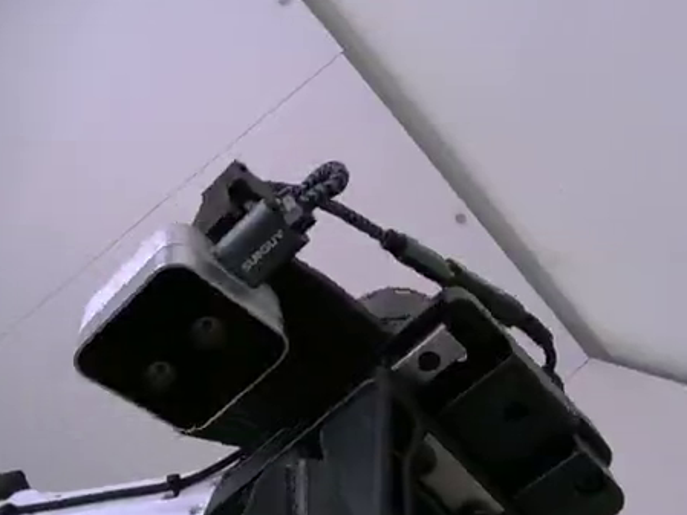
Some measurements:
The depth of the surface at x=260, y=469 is 6 inches.
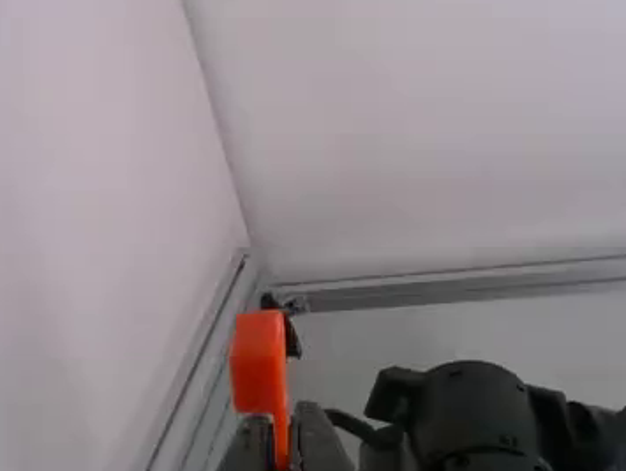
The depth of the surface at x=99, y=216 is 25 inches.
